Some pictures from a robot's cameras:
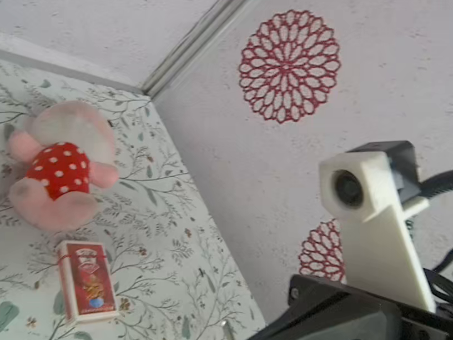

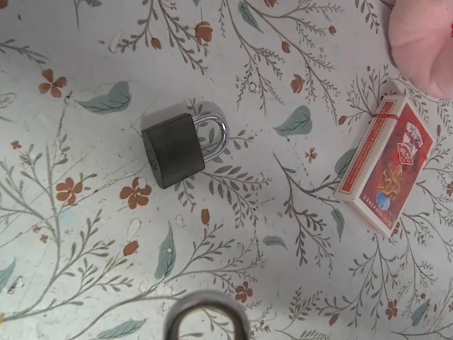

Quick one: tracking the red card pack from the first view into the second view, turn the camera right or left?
right

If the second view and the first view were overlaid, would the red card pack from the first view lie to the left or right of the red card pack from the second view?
left

